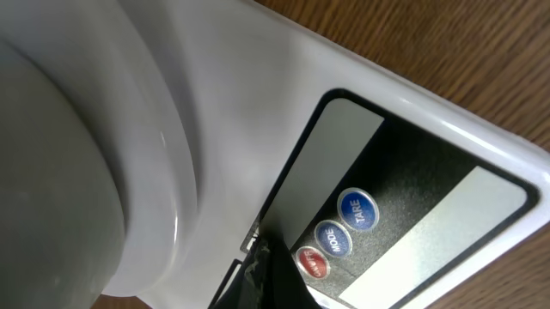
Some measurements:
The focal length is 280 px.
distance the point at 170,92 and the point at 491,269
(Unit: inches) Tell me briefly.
Approximately 4.5 in.

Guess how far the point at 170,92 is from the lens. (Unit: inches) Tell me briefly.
It's about 3.1 in away.

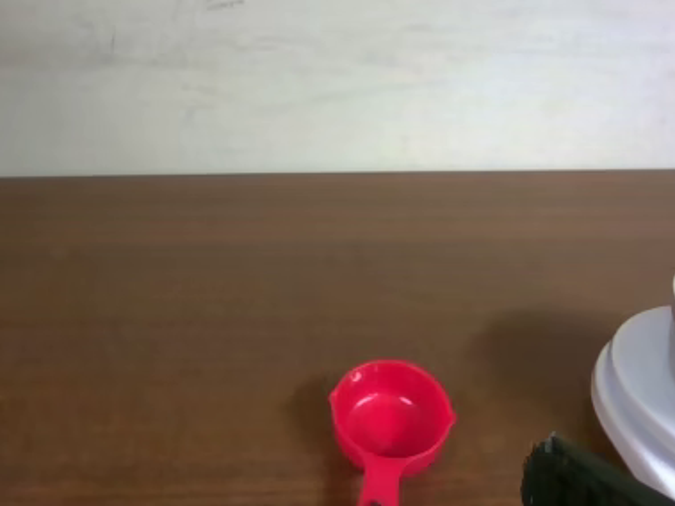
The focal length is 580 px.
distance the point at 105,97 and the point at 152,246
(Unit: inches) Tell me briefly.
Approximately 7.7 in.

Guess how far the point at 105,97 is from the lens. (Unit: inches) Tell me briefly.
It's about 22.1 in away.

